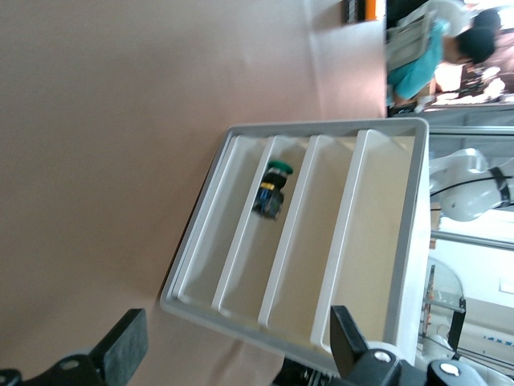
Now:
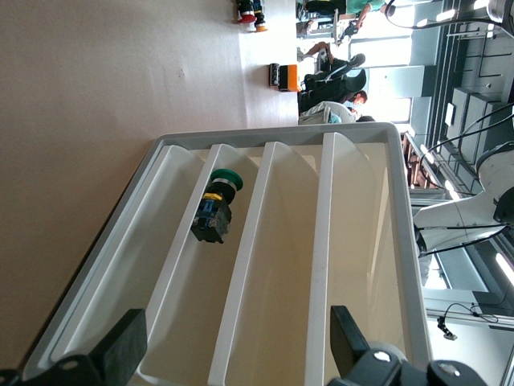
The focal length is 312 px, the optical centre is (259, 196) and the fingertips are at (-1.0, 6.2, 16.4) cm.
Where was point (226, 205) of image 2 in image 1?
[277, 192]
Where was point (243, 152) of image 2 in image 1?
[295, 141]
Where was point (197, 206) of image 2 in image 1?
[256, 192]
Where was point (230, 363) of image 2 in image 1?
[272, 311]
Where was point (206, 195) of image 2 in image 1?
[263, 184]
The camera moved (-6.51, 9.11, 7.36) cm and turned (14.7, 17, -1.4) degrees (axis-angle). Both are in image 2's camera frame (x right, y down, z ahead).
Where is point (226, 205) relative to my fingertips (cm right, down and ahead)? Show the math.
Match in image 1: (277, 192)
Lens distortion: small
Without the rotation = (277, 192) rotated by (-14.7, -17, 1.4) degrees = (181, 275)
Disparity in y = 275 - 205 = 70 px
Pixels from centre = 275 - 196 = 79 px
Depth = (focal length · move down - pixels from centre · move ahead) / disparity = (312 · 9.11 - 79 · 7.36) / 70 = (2842.32 - 581.44) / 70 = 2260.88 / 70 = 32.3 cm
Right of the camera = (x - centre x) · depth / focal length = (226 - 259) · 32.3 / 312 = -3.4 cm
Down from the camera = (y - centre y) · depth / focal length = (205 - 196) · 32.3 / 312 = 0.9 cm
From the fingertips = (right, down, depth) - fingertips = (-3.4, 0.9, 32.3) - (-1.0, 6.2, 16.4) = (-2.4, -5.3, 15.9) cm
Between the fingers? no
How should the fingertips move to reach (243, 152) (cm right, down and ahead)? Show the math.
Match in image 1: (295, 141)
Lens distortion: small
Without the rotation = (295, 141) rotated by (-14.7, -17, 1.4) degrees = (202, 222)
Disparity in y = 222 - 152 = 70 px
Pixels from centre = 222 - 196 = 26 px
Depth = (focal length · move down - pixels from centre · move ahead) / disparity = (312 · 9.11 - 26 · 7.36) / 70 = (2842.32 - 191.36) / 70 = 2650.96 / 70 = 37.9 cm
Right of the camera = (x - centre x) · depth / focal length = (243 - 259) · 37.9 / 312 = -1.9 cm
Down from the camera = (y - centre y) · depth / focal length = (152 - 196) · 37.9 / 312 = -5.3 cm
From the fingertips = (right, down, depth) - fingertips = (-1.9, -5.3, 37.9) - (-1.0, 6.2, 16.4) = (-0.9, -11.5, 21.5) cm
Between the fingers? no
